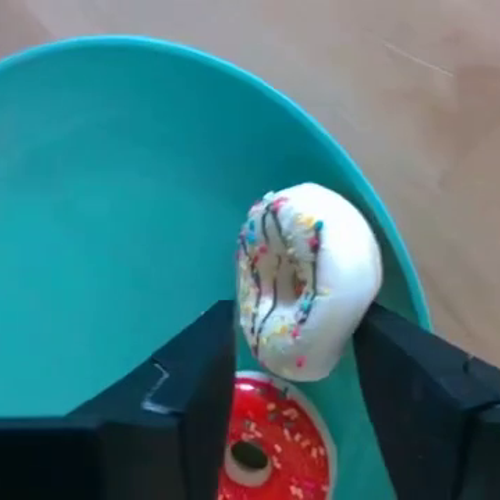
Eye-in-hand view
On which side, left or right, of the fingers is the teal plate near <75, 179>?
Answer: left
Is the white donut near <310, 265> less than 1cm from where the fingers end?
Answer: no
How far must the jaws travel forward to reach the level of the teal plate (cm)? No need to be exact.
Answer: 6cm
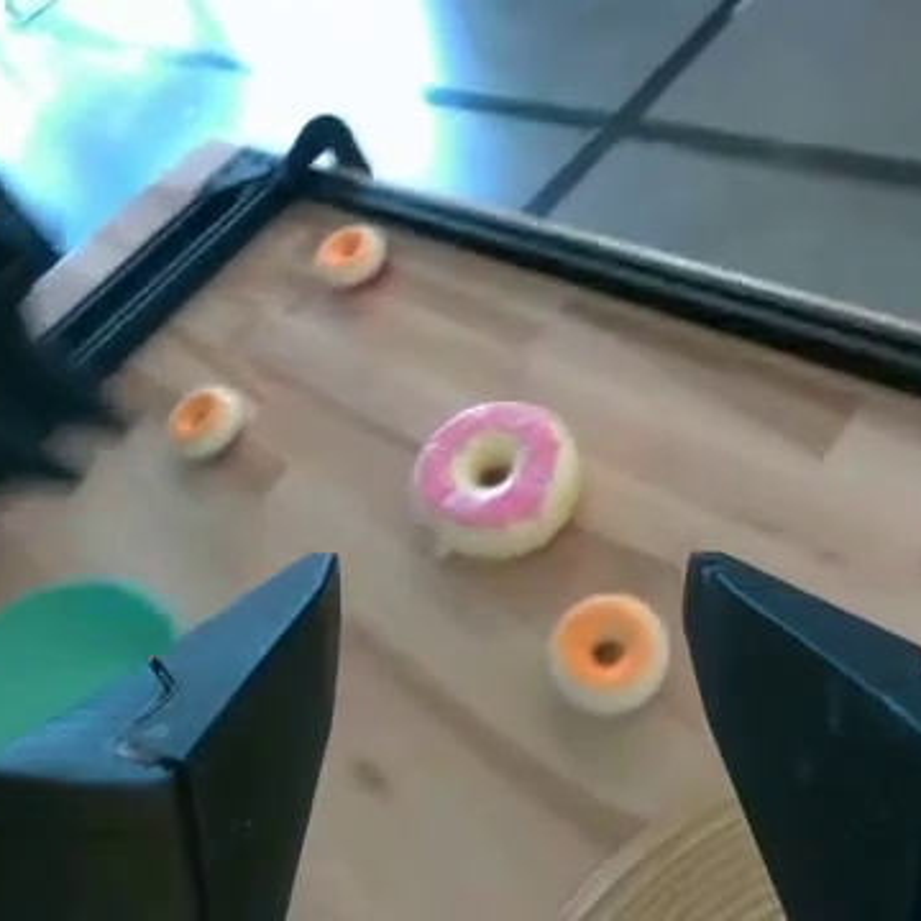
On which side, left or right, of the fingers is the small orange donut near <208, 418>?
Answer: left
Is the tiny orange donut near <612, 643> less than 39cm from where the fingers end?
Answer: yes
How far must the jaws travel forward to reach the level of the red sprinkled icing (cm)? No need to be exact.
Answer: 25cm
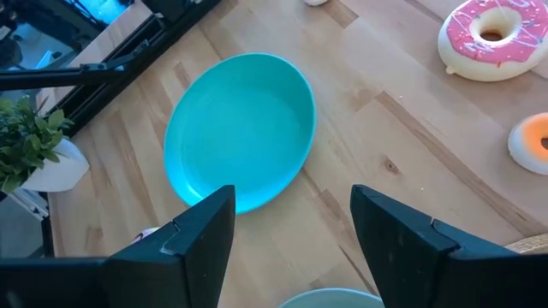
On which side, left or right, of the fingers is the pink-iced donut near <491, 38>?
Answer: right
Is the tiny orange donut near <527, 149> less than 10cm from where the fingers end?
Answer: no
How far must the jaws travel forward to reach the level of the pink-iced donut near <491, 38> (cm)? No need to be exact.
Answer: 17cm
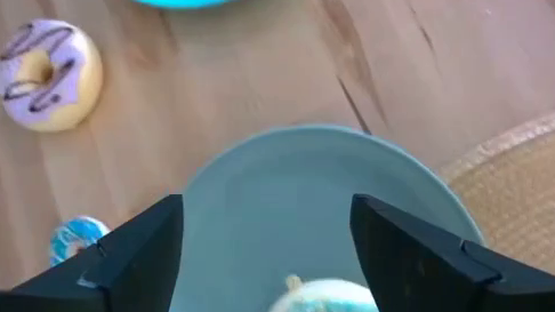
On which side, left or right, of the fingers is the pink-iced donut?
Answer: left
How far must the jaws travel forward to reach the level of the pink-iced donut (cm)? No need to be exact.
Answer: 17cm
